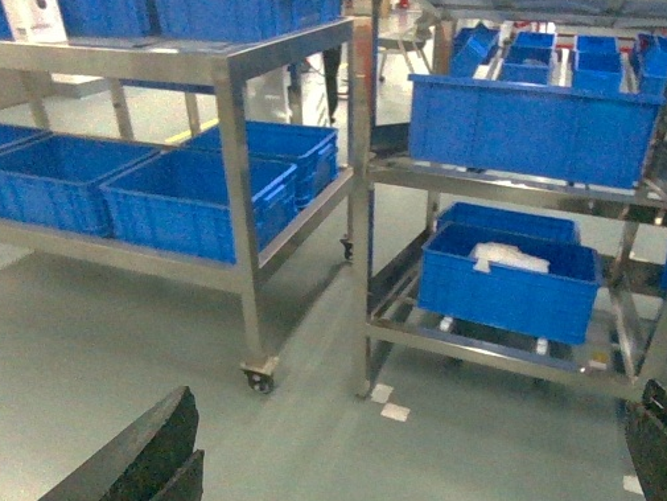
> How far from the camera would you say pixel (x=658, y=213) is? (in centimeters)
Approx. 92.0 cm.
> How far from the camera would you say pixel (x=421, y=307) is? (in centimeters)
Approx. 136.8 cm.
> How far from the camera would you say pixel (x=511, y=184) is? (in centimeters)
Approx. 102.3 cm.
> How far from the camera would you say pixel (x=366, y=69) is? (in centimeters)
Approx. 103.8 cm.
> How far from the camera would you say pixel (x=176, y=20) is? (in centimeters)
Approx. 139.9 cm.
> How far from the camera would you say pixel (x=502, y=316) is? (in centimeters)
Approx. 128.1 cm.
